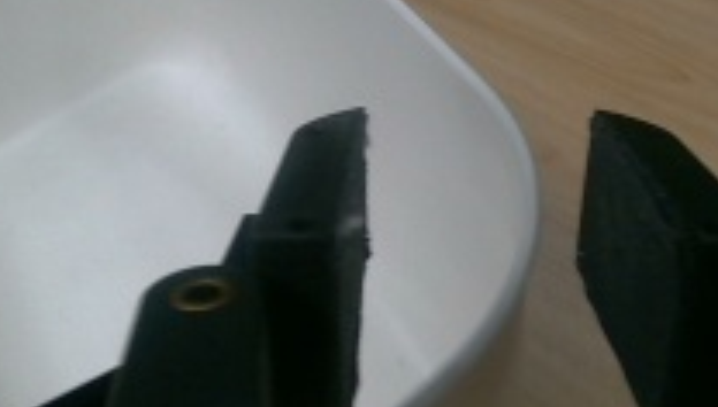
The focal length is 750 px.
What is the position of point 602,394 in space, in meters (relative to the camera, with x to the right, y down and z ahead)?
(0.077, 0.060, 0.238)

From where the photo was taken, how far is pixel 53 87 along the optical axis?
0.306 meters

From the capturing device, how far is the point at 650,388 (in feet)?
0.269

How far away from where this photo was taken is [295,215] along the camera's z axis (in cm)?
7.6

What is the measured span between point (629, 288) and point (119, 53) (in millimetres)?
266

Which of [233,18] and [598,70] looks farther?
[598,70]

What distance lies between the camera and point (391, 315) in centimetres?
24.0

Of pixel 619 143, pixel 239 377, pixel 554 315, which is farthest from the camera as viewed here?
pixel 554 315

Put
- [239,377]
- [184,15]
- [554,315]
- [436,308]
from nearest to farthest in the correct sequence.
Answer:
1. [239,377]
2. [436,308]
3. [554,315]
4. [184,15]

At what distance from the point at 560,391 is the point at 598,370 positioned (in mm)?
14

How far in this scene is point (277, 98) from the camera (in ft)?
0.860

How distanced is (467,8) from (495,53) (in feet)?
0.102

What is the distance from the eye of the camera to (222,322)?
2.62 inches

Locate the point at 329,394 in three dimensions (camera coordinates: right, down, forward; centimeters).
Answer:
(-0.3, 1.9, 7.9)

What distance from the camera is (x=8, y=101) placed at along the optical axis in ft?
0.988

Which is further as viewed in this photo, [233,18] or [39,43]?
[39,43]

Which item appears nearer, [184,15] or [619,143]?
[619,143]

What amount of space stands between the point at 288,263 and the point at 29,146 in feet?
0.863

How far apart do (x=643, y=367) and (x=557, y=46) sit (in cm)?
25.3

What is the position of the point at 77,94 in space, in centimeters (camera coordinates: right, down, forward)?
(-11.5, -4.5, 31.0)

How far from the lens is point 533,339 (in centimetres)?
25.1

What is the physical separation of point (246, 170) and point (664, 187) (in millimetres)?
210

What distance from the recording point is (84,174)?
292mm
